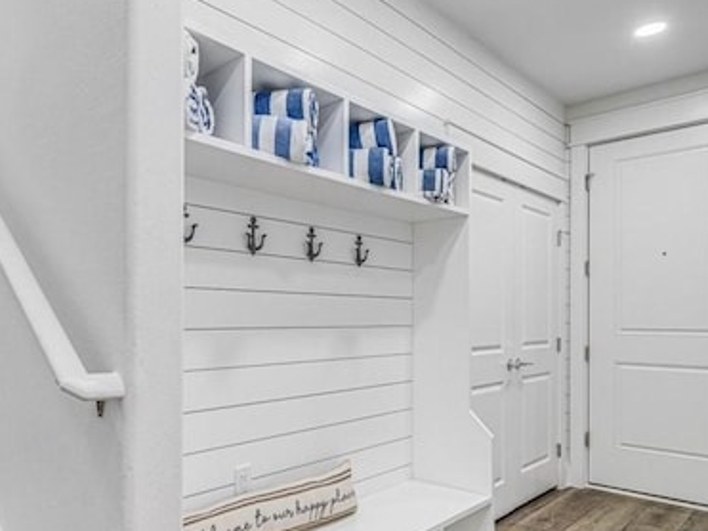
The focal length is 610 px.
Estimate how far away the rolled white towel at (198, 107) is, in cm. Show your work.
Endpoints: (199, 84), (199, 133)
Real size ≈ 13.0 cm
Size in the image = 133 - 84 = 49 px
Depth = focal length * real size / size in the image = 610 * 13.0 / 49 = 161.8 cm
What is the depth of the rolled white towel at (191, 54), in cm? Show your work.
Endpoints: (189, 31), (189, 85)
Real size ≈ 14.1 cm
Size in the image = 85 - 31 = 54 px
Depth = focal length * real size / size in the image = 610 * 14.1 / 54 = 159.3 cm
